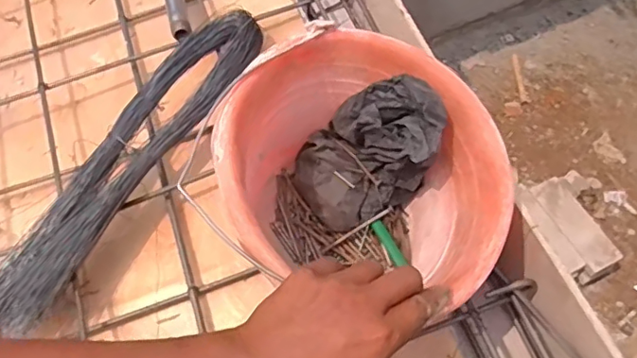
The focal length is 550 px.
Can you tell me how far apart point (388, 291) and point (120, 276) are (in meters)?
0.379

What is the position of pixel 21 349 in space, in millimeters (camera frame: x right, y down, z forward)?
(-160, 92, 299)

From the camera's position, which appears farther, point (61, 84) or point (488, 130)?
point (61, 84)

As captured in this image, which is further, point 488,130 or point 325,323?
point 488,130

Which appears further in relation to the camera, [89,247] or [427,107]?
[89,247]

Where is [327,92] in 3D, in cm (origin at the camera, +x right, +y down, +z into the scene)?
(0.8, -8.3, 52.3)

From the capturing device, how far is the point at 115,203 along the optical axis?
579 millimetres

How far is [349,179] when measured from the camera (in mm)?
537

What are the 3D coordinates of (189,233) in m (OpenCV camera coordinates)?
(-0.143, 0.061, 0.614)

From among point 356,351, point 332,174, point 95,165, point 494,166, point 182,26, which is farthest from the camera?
point 182,26

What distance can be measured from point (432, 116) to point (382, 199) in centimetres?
11.4

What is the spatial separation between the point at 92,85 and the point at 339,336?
1.891 feet

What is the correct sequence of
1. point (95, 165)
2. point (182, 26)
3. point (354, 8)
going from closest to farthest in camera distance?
point (95, 165)
point (182, 26)
point (354, 8)

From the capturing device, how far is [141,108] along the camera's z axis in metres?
0.631

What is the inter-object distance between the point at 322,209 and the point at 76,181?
266 mm

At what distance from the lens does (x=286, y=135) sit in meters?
0.537

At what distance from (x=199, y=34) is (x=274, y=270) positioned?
1.288 ft

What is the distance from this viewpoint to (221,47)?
0.669 meters

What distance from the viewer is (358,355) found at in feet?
1.046

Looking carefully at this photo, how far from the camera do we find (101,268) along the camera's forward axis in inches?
24.40

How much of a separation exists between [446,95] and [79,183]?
389mm

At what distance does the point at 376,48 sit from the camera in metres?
0.491

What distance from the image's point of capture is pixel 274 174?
0.557 metres
